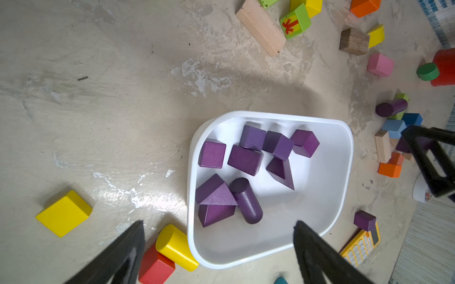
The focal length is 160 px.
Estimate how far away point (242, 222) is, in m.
0.233
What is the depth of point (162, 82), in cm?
18.4
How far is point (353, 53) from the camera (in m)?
0.291
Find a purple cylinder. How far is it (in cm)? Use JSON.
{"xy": [248, 204], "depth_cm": 21.8}
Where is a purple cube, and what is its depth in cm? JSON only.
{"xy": [304, 138], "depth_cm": 24.7}
